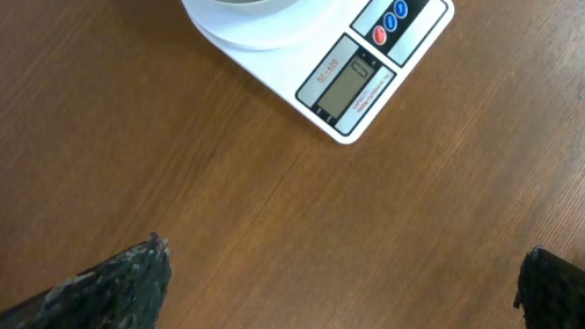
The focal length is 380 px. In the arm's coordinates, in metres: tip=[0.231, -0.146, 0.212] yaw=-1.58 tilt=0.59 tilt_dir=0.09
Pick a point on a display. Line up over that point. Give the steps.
Display: at (356, 74)
Going straight down, the gripper lands at: (365, 207)
Gap right in the image ≈ -0.008 m
Gap up in the image ≈ 0.109 m
Image right, in the arm's axes = (cos(yaw), sin(yaw)) = (cos(-1.58), sin(-1.58)) = (-0.009, -1.000)
Image up, in the arm's axes = (-sin(yaw), cos(yaw)) = (1.000, -0.009)
Move = gap right × image right + gap up × image up = -0.008 × (-0.009, -1.000) + 0.109 × (1.000, -0.009) = (0.109, 0.007) m
Target = tip + move = (0.231, -0.146) + (0.109, 0.007) = (0.340, -0.139) m
Distance to move = √(0.109² + 0.007²) = 0.109 m
Lined up before the move (within 0.02 m)? 0.109 ≥ 0.02, so no
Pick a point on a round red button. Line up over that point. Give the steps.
Round red button: at (379, 33)
Going straight down, the gripper lands at: (365, 207)
Gap right in the image ≈ 0.011 m
Gap up in the image ≈ 0.145 m
Image right, in the arm's axes = (cos(yaw), sin(yaw)) = (cos(-1.58), sin(-1.58)) = (-0.009, -1.000)
Image up, in the arm's axes = (-sin(yaw), cos(yaw)) = (1.000, -0.009)
Move = gap right × image right + gap up × image up = 0.011 × (-0.009, -1.000) + 0.145 × (1.000, -0.009) = (0.145, -0.012) m
Target = tip + move = (0.231, -0.146) + (0.145, -0.012) = (0.376, -0.158) m
Distance to move = √(0.145² + (-0.012)²) = 0.145 m
Lined up before the move (within 0.02 m)? 0.145 ≥ 0.02, so no
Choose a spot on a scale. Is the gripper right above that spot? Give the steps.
Scale: at (333, 51)
Going straight down, the gripper lands at: (365, 207)
Gap right in the image ≈ -0.027 m
Gap up in the image ≈ 0.128 m
Image right, in the arm's axes = (cos(yaw), sin(yaw)) = (cos(-1.58), sin(-1.58)) = (-0.009, -1.000)
Image up, in the arm's axes = (-sin(yaw), cos(yaw)) = (1.000, -0.009)
Move = gap right × image right + gap up × image up = -0.027 × (-0.009, -1.000) + 0.128 × (1.000, -0.009) = (0.128, 0.026) m
Target = tip + move = (0.231, -0.146) + (0.128, 0.026) = (0.359, -0.120) m
Distance to move = √(0.128² + 0.026²) = 0.131 m
Lined up (within 0.02 m)? 0.131 ≥ 0.02, so no
